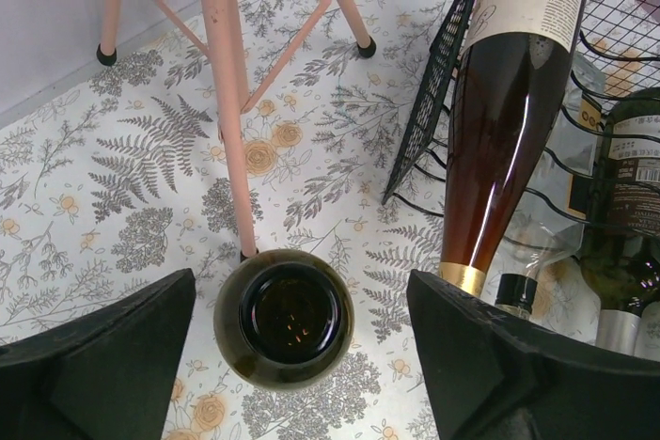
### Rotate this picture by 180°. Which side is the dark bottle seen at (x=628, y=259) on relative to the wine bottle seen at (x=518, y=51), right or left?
Left

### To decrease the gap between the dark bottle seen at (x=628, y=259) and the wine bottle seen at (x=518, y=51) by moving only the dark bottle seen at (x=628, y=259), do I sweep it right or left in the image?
Left

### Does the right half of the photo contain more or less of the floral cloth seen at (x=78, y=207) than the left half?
Less

